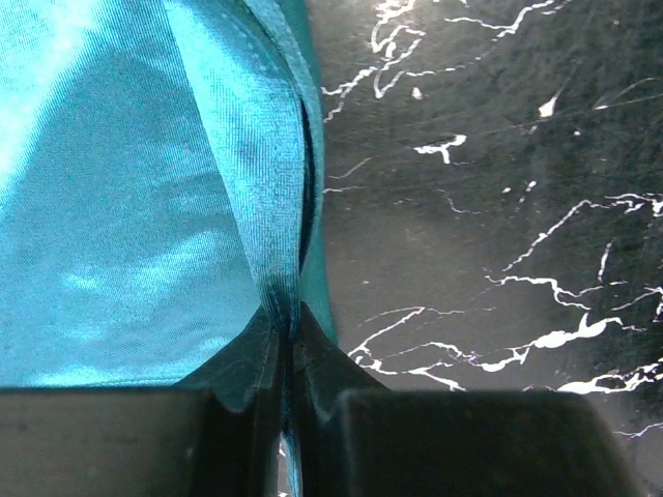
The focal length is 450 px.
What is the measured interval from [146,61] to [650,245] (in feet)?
0.62

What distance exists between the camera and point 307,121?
12.4 centimetres

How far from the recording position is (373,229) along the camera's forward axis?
6.26 inches

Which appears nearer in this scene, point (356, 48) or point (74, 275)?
point (356, 48)

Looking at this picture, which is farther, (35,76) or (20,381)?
(20,381)

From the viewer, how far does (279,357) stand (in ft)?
0.32

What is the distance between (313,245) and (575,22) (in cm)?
10.3

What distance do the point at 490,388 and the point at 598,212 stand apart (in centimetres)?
8.8

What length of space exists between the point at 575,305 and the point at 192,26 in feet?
0.57

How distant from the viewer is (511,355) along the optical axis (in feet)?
0.64

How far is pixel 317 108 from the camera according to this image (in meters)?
0.13

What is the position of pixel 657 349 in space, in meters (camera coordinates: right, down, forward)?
(0.140, 0.044, 0.204)

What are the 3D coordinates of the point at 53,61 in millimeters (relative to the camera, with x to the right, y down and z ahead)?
(-79, -53, 120)

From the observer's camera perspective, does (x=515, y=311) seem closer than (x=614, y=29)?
No

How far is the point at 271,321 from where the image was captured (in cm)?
11.8

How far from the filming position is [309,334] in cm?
10.8

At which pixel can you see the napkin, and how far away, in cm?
(69, 207), 14.0 cm

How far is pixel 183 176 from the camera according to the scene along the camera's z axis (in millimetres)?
141
